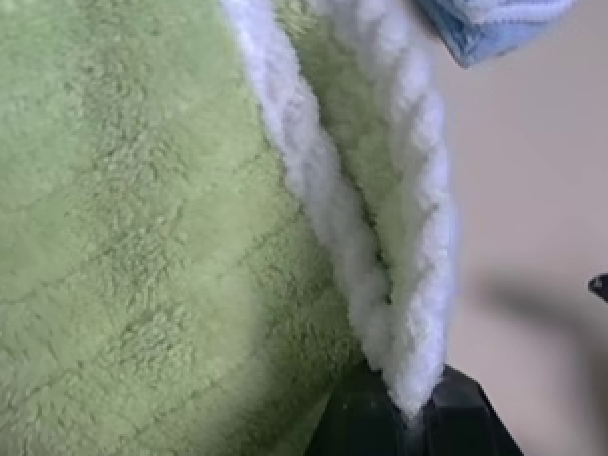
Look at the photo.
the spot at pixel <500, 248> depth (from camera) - 37.7 cm
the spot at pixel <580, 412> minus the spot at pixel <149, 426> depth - 20.3 cm
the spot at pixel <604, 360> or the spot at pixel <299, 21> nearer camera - the spot at pixel <299, 21>
